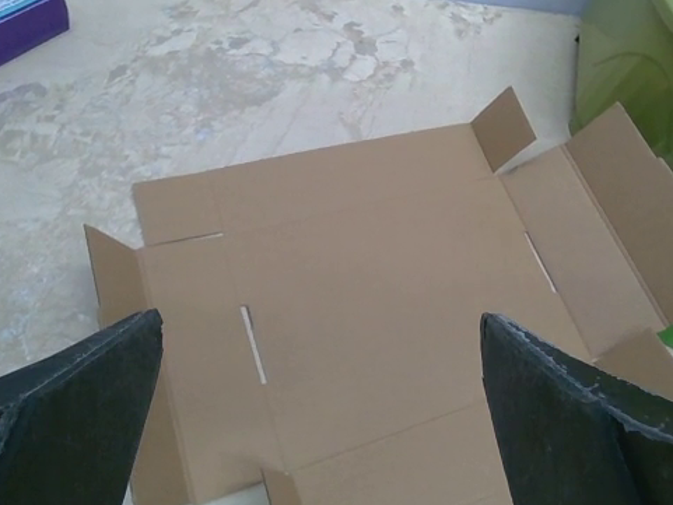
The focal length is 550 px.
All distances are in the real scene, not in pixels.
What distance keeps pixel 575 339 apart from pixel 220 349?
11.18 inches

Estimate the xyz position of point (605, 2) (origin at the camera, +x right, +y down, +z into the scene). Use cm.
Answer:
(26.7, -24.9, 52.4)

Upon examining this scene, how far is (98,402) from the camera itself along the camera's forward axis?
11.2cm

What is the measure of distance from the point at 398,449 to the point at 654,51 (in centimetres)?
36.2

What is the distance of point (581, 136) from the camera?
466mm

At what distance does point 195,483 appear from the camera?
1.145ft

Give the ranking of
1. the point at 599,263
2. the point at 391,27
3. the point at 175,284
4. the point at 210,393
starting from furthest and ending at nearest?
the point at 391,27
the point at 599,263
the point at 175,284
the point at 210,393

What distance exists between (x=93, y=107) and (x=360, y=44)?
261 mm

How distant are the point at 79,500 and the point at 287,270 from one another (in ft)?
1.059

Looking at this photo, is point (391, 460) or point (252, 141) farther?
point (252, 141)

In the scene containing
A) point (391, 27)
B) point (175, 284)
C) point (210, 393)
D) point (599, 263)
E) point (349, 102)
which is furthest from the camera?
point (391, 27)

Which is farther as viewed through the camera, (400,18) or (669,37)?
(400,18)

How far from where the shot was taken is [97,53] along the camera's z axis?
0.482 m

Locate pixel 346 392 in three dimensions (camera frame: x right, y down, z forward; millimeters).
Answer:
(7, 100, 393)

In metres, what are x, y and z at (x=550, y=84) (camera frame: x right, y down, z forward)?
(0.229, -0.179, 0.569)

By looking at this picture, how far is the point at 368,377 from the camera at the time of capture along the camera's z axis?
0.401 metres

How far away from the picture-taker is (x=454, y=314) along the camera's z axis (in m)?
0.435

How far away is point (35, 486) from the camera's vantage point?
90mm

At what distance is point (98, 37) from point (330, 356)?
1.166ft

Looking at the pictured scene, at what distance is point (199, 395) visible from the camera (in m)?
0.372

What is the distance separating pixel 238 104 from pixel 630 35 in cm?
33.9

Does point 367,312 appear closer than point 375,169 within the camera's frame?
Yes

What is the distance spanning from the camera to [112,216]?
16.51 inches
